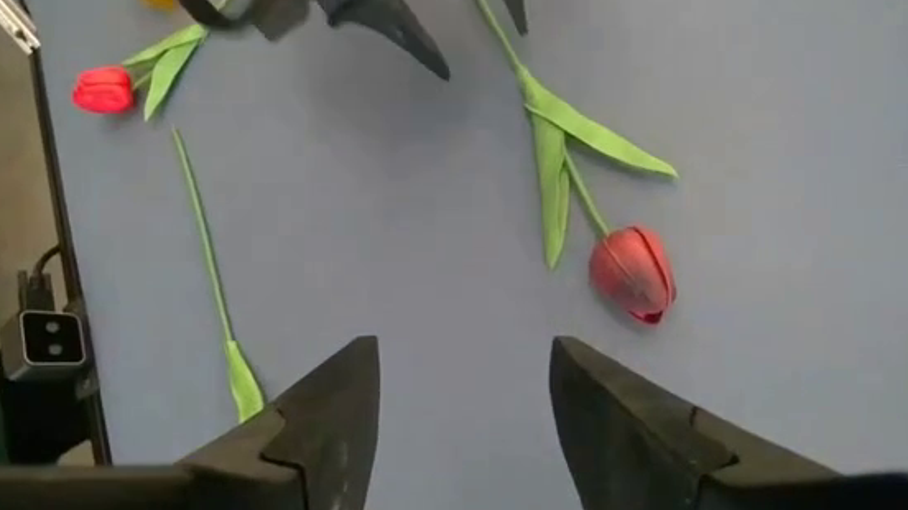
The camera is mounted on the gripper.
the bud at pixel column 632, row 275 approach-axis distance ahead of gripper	14.4cm
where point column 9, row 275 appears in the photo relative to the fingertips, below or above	above
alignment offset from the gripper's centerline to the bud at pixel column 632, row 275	9.4cm to the right and 3.6cm down
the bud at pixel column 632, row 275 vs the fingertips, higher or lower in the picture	higher
